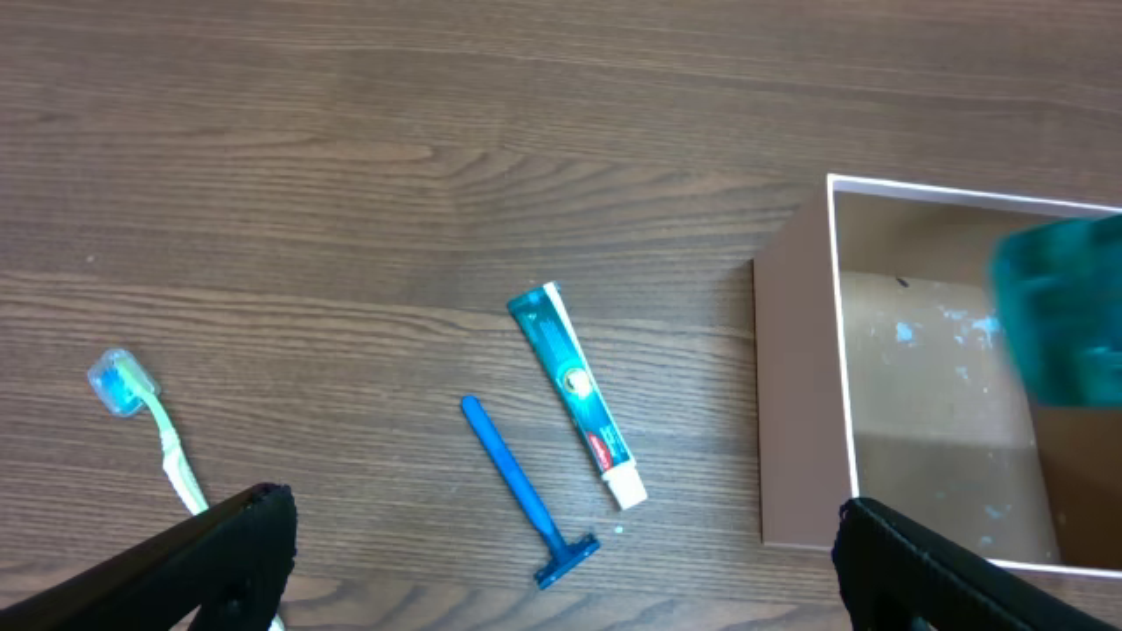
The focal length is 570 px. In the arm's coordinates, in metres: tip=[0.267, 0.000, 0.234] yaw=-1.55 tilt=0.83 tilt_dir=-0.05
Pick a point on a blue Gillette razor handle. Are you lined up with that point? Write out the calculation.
Blue Gillette razor handle: pixel (567, 553)
Going straight down, the gripper lands at: (524, 530)
Gap right in the image ≈ 0.023 m
Gap up in the image ≈ -0.010 m
Image right, in the arm's axes = (cos(yaw), sin(yaw)) = (cos(-1.55), sin(-1.55)) = (0.021, -1.000)
Image up, in the arm's axes = (-sin(yaw), cos(yaw)) = (1.000, 0.021)
Move = gap right × image right + gap up × image up = 0.023 × (0.021, -1.000) + (-0.010) × (1.000, 0.021) = (-0.010, -0.023) m
Goal = tip + move = (0.267, 0.000) + (-0.010, -0.023) = (0.257, -0.023) m
Length of the move = √((-0.010)² + (-0.023)²) = 0.025 m
Lined up (within 0.02 m)? 0.025 ≥ 0.02, so no
